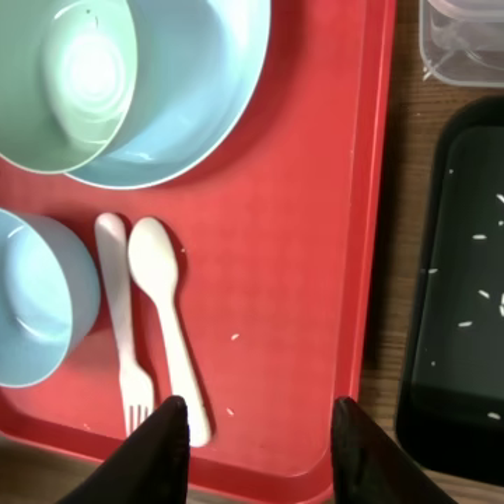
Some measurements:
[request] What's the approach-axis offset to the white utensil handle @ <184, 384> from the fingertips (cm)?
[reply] 16.8
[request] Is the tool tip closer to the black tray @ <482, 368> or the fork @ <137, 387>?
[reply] black tray
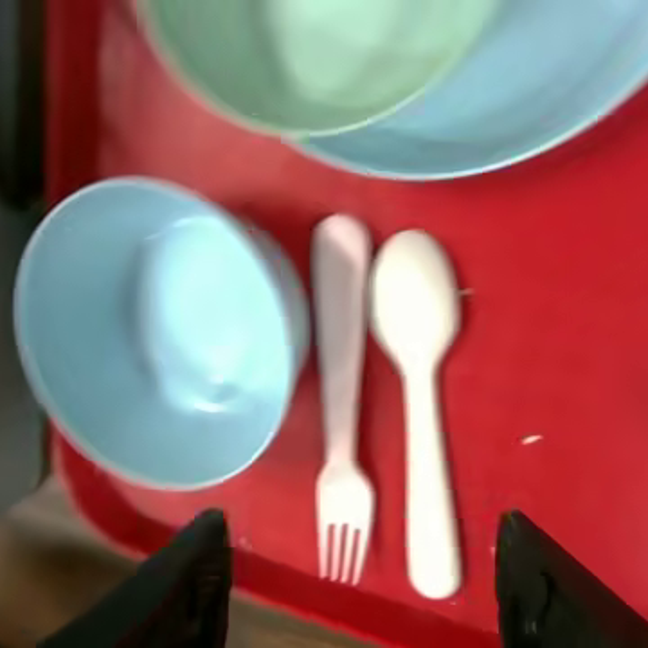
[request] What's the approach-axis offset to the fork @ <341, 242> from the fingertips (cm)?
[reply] 14.8
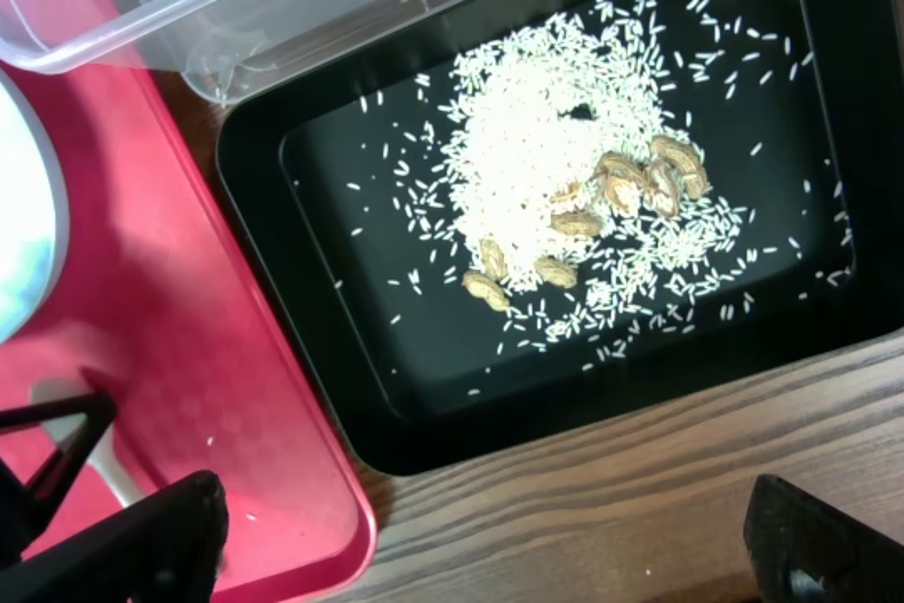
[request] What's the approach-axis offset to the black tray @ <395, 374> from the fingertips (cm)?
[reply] 17.7
